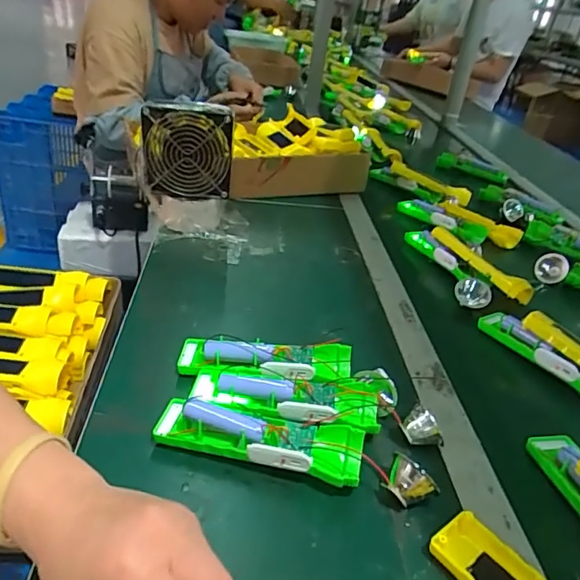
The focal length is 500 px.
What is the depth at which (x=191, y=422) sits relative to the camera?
40.2cm

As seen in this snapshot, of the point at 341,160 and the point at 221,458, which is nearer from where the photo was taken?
the point at 221,458

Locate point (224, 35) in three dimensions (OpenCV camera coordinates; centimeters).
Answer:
(-31.4, -122.7, 242.2)

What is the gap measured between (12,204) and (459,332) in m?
1.784

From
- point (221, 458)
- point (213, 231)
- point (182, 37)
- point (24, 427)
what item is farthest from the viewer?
point (182, 37)

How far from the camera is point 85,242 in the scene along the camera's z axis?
40.58 inches

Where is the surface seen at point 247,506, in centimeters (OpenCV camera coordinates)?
(-3.2, 16.1, 37.4)

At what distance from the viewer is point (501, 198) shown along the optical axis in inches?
39.03

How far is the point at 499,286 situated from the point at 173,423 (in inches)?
18.46

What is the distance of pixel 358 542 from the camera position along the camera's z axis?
35.3cm

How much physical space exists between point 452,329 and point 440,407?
220mm

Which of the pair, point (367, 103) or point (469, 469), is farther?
point (367, 103)

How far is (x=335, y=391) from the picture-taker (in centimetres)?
44.0

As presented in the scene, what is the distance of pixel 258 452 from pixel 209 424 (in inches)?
1.83

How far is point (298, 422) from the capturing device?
415 millimetres

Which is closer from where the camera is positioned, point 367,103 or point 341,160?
point 341,160

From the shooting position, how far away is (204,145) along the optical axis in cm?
68.8

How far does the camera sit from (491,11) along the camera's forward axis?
2.251 metres

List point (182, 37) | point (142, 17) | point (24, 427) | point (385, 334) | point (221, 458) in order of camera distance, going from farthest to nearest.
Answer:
point (182, 37), point (142, 17), point (385, 334), point (221, 458), point (24, 427)

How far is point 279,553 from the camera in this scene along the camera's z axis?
344mm

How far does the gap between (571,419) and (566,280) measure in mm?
278

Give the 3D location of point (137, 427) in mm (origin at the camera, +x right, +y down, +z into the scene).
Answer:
(-126, 113, 415)

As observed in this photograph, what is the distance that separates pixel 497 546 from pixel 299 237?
493 millimetres
